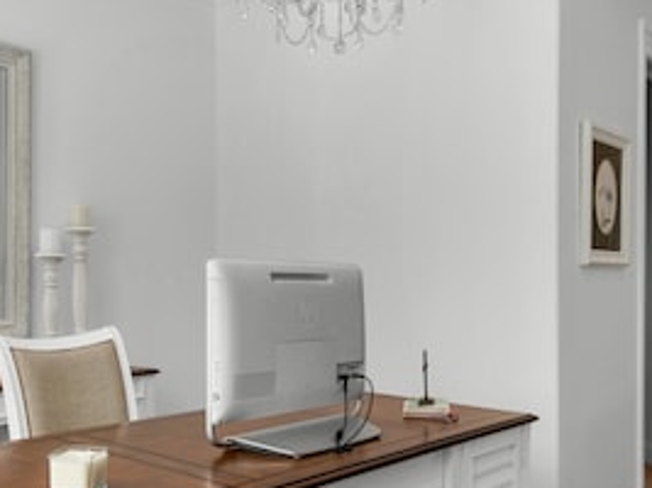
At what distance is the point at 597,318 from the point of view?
138 inches

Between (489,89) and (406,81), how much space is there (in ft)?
1.55

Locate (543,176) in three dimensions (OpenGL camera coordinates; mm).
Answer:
(902, 278, -3229)

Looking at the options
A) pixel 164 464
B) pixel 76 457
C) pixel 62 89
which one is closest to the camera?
pixel 76 457

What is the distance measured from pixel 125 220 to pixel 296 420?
2.26 m

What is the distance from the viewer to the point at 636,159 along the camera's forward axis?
12.7 ft

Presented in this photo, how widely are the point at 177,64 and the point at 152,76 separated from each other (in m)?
0.20

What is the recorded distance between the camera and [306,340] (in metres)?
1.87

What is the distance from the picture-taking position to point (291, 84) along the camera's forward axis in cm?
425

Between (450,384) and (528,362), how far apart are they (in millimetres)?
418

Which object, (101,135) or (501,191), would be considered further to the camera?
(101,135)

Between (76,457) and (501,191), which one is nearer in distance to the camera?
(76,457)

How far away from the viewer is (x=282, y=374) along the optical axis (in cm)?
181

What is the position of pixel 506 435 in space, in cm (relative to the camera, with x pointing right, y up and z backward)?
(53, -57, -226)

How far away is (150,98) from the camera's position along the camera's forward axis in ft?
13.9

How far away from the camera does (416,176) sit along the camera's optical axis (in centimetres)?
370

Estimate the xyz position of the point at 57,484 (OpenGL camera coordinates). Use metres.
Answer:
(-0.49, -0.44, -1.36)

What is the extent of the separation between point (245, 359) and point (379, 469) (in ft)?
1.38

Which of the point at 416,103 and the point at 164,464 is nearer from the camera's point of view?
the point at 164,464

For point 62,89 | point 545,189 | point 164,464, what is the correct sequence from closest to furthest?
point 164,464
point 545,189
point 62,89

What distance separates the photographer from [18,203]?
3.54m

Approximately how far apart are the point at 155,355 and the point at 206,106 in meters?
1.49

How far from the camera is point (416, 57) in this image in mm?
3694
